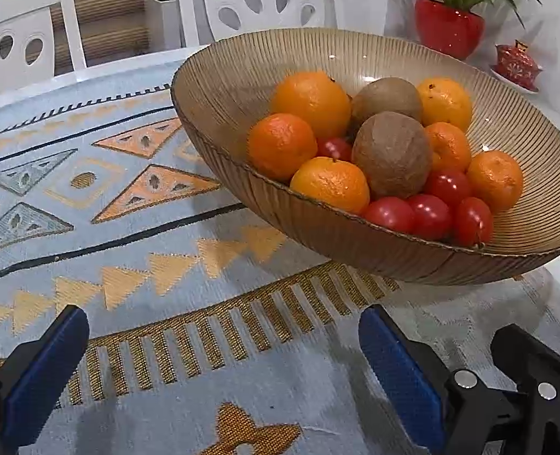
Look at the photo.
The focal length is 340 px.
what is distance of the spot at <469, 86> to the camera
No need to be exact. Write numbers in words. twenty-five centimetres
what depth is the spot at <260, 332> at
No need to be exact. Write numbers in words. fifteen centimetres
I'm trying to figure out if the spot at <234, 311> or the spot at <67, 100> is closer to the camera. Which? the spot at <234, 311>
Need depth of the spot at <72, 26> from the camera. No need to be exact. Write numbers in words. forty-six centimetres
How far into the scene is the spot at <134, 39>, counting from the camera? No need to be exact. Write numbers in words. one hundred thirty-eight centimetres
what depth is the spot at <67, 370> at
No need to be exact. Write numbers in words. eight centimetres
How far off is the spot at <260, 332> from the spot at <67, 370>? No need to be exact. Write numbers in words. eight centimetres
